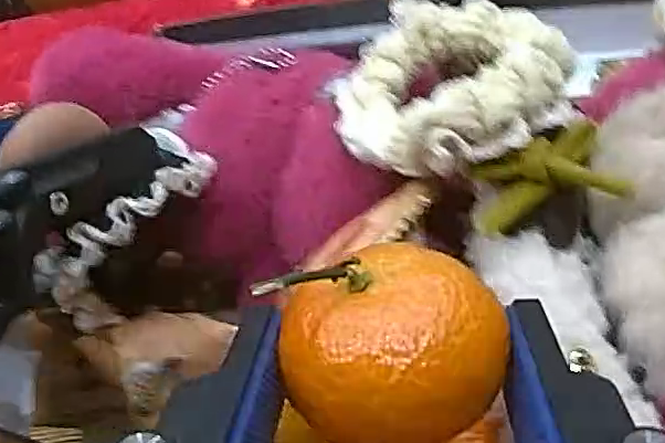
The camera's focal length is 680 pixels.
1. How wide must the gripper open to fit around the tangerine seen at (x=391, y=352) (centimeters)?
3.6 cm or so.
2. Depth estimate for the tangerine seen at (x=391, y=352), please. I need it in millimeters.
Around 98 mm.
